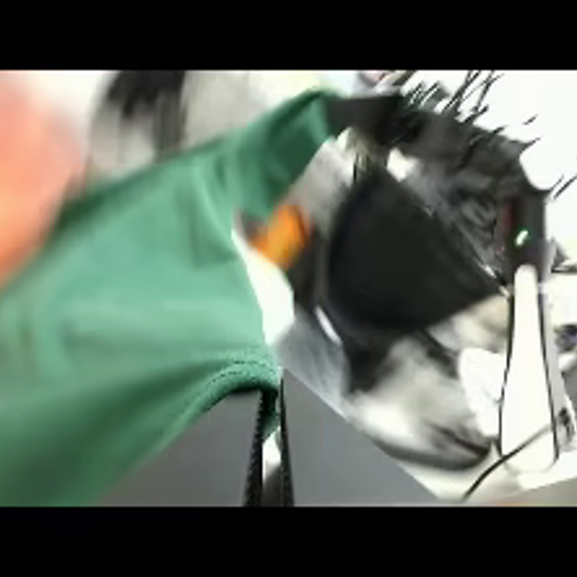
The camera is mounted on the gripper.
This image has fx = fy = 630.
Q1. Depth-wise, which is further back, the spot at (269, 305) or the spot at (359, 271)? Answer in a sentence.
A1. The spot at (359, 271) lies farther out.

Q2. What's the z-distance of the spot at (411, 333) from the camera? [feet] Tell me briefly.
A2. Estimated at 5.9 feet.

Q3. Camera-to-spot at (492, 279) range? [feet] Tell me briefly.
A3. Approximately 5.4 feet.

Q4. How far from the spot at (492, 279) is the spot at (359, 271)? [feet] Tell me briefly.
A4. Best guess: 1.2 feet.

